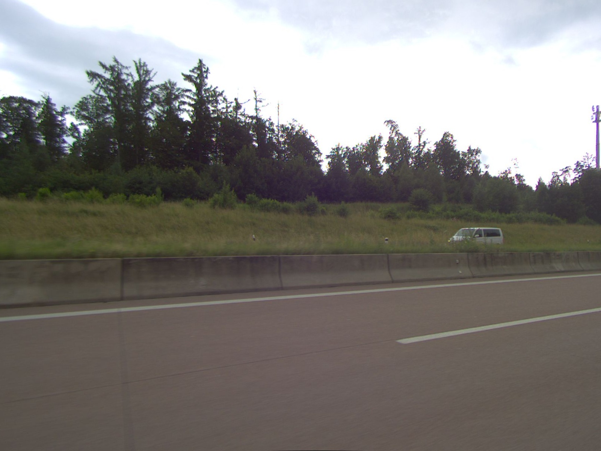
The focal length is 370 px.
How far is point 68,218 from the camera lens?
29186mm

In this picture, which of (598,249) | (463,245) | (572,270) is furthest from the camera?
(598,249)

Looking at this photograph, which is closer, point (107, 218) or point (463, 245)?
point (463, 245)

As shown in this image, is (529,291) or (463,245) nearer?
(529,291)

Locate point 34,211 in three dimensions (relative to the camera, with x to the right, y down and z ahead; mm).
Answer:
(-20157, -1041, 29198)

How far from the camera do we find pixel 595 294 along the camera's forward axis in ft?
28.4

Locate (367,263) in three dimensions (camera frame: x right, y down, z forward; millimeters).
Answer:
(1953, 1059, 10613)

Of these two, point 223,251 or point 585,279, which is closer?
point 223,251

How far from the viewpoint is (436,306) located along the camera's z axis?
23.0ft

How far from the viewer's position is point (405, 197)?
6732 cm

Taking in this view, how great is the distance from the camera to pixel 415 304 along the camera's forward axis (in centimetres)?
720

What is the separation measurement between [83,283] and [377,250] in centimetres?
747

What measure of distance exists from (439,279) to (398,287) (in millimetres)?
2175

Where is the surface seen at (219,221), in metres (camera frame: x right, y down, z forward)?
(-7.54, -0.38, 35.14)

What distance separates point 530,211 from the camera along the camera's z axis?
221ft

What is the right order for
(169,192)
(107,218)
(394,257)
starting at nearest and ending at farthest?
(394,257)
(107,218)
(169,192)

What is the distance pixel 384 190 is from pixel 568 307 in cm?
6568

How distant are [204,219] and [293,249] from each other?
1033 inches

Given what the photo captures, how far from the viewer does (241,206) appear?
43528mm

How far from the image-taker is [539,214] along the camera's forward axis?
217 ft

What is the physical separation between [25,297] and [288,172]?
58966 millimetres

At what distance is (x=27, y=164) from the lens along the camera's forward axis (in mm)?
52393

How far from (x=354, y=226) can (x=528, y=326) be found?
36107mm
